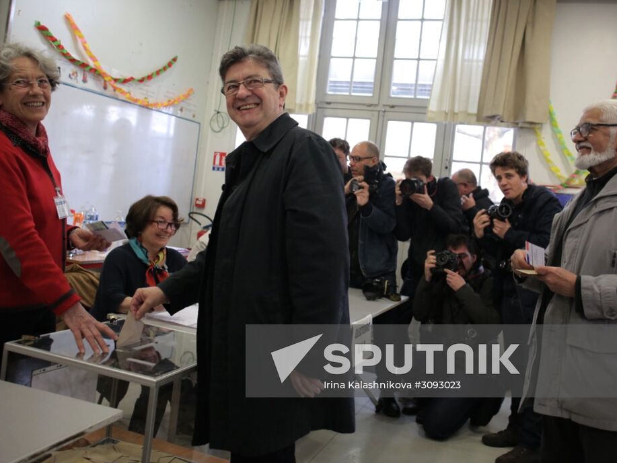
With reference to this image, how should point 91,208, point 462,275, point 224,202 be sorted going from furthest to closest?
point 91,208
point 462,275
point 224,202

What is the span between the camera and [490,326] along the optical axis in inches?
104

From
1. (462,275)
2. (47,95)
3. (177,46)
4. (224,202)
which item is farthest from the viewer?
(177,46)

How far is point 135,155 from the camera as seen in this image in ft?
14.6

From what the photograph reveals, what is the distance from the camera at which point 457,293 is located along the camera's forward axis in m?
2.68

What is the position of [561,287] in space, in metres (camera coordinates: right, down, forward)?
(0.72, 0.16, 1.47)

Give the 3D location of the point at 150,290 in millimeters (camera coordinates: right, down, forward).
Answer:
(-411, 153, 1377)

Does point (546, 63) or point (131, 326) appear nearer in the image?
point (131, 326)

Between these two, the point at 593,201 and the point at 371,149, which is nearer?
the point at 593,201

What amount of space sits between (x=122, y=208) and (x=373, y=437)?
2.81 meters

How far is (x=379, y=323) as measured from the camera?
304 centimetres

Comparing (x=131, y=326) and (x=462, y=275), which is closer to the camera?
(x=131, y=326)

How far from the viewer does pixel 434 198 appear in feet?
10.5

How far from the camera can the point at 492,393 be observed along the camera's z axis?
287cm

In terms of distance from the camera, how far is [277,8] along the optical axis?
488 cm

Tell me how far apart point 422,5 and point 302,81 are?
1273 millimetres

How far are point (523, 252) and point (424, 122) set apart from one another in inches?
124

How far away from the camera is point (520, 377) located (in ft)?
9.48

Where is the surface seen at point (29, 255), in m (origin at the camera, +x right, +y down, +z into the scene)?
(-0.69, 0.06, 1.32)

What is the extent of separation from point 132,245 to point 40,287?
86 cm

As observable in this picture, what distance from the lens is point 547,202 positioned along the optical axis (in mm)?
2557

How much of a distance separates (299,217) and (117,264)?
1.26m

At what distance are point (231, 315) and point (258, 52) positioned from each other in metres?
0.62
